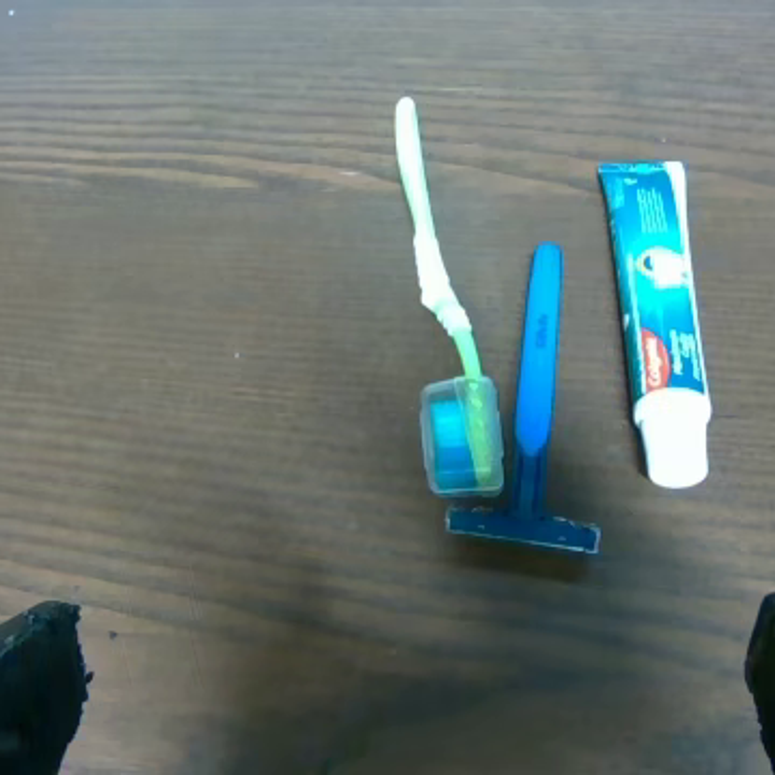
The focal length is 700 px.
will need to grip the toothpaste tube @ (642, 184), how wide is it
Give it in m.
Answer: ~0.021 m
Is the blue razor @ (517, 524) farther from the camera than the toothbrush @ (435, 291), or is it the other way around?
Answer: The toothbrush
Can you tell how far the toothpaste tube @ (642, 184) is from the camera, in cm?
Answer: ~25.6 cm
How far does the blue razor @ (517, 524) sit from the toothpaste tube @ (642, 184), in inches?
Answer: ~5.5 in
